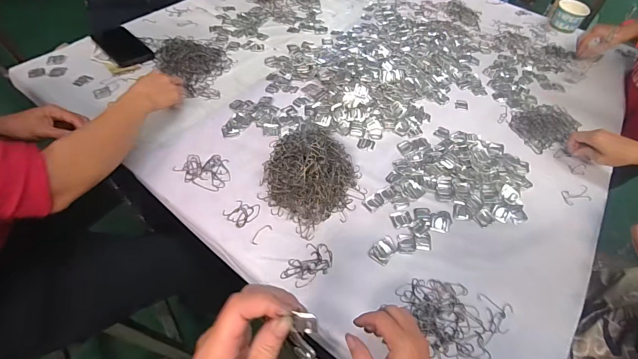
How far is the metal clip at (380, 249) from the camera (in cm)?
55.0
